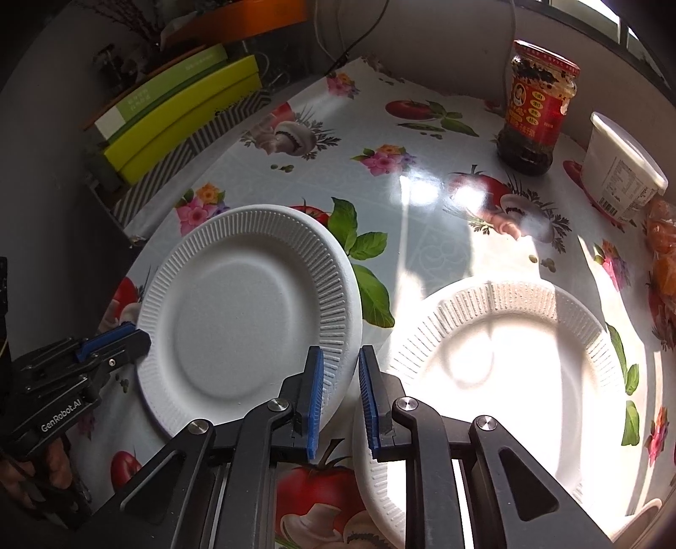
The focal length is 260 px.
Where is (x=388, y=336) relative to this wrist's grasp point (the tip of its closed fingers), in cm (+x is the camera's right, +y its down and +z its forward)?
(2.7, -0.9, 1.0)

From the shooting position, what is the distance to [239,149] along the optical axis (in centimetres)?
22.7

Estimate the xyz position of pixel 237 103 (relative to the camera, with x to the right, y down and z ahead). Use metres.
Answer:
(-0.158, -0.291, 0.315)

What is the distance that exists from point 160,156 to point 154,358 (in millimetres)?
278

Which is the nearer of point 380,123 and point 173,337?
point 173,337

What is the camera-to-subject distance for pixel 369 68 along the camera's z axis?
0.985 ft

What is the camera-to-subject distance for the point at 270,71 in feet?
1.140

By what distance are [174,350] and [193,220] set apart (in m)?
0.122

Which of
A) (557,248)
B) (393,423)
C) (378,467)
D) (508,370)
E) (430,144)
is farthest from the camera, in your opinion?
(430,144)

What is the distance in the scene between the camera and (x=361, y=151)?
0.762 feet

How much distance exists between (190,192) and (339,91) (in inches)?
9.24

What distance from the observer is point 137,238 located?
24.9 cm

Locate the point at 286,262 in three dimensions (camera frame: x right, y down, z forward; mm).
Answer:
(-33, -16, 164)

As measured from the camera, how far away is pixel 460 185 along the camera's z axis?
0.635 feet

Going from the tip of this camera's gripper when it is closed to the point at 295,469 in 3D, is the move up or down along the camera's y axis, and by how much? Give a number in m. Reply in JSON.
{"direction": "down", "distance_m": 0.064}

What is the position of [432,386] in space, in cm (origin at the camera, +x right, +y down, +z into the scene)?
(5.2, 5.4, 12.7)

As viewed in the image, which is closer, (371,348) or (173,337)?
(371,348)

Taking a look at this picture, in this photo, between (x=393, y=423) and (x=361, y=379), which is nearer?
(x=393, y=423)

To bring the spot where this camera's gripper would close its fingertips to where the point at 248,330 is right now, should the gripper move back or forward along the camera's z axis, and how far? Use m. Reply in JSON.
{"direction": "forward", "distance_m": 0.027}

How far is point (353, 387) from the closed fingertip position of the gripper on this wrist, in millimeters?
21

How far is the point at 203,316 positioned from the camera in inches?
6.64

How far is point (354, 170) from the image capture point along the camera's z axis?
0.218 metres

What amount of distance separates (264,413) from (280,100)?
0.478 meters

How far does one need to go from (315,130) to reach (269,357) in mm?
249

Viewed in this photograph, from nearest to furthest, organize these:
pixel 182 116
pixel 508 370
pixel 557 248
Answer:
pixel 508 370 < pixel 557 248 < pixel 182 116

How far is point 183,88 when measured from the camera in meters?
0.238

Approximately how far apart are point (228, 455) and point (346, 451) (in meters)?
0.076
